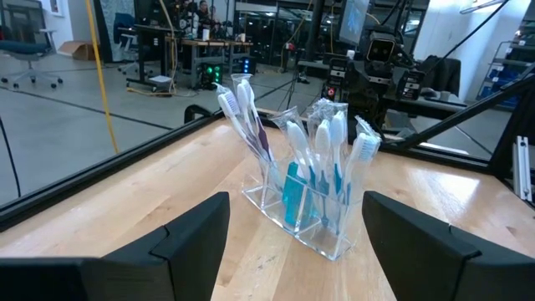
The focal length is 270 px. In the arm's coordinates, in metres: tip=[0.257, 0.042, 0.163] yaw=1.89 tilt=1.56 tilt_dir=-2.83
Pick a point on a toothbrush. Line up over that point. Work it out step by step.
Toothbrush: at (322, 189)
Going straight down, the gripper lands: below the picture
Gap right in the picture ≈ 0.066 m
Gap up in the picture ≈ 0.193 m
Picture right, in the arm's axes = (cos(yaw), sin(yaw)) = (cos(1.89), sin(1.89)) = (-0.314, 0.949)
Picture up, in the arm's axes = (-sin(yaw), cos(yaw)) = (-0.949, -0.314)
Move = gap right · picture right + gap up · picture up = 0.066 · (-0.314, 0.949) + 0.193 · (-0.949, -0.314) = (-0.204, 0.002) m
Goal = tip + move = (0.257, 0.042) + (-0.204, 0.002) = (0.053, 0.044) m
Length of the move = √((-0.204)² + 0.002²) = 0.204 m
Lined up before moving (within 0.02 m)? 0.204 ≥ 0.02, so no
